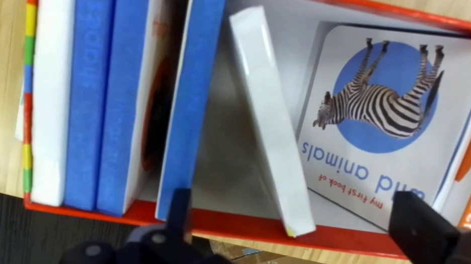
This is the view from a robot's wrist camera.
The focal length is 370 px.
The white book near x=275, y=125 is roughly 0.015 m across.
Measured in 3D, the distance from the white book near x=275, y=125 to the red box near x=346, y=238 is 0.072 m.
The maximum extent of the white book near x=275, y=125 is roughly 0.099 m.
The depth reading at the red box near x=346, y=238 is 0.180 m.
